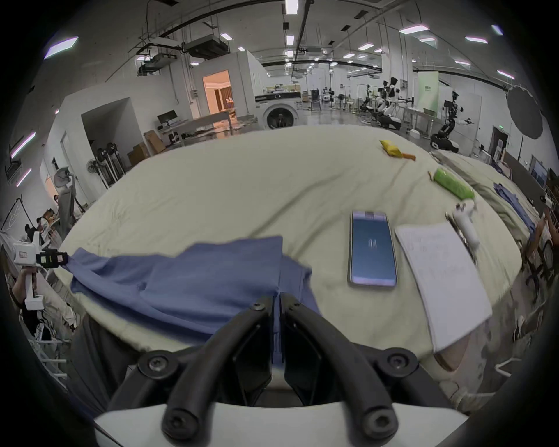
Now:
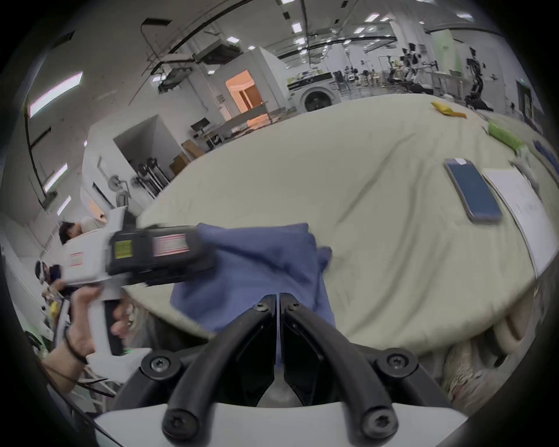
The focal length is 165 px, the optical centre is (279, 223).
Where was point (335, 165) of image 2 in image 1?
[244, 202]
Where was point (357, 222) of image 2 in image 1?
hidden
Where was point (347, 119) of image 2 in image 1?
[285, 148]
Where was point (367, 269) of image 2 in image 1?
hidden
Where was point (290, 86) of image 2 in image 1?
[257, 98]
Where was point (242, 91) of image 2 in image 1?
[217, 89]
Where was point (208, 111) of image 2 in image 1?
[178, 104]
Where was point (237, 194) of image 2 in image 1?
[161, 215]
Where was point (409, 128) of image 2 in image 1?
[338, 168]
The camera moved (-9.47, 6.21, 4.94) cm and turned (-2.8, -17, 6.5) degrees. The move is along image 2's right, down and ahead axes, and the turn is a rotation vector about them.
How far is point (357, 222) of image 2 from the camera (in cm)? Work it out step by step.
In image 1: hidden, so can't triangulate
Depth by eye ≈ 21.5 cm
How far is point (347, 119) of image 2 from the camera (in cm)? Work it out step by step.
In image 1: (285, 148)
Lens distortion: too large to triangulate
Depth by eye ≈ 51.8 cm
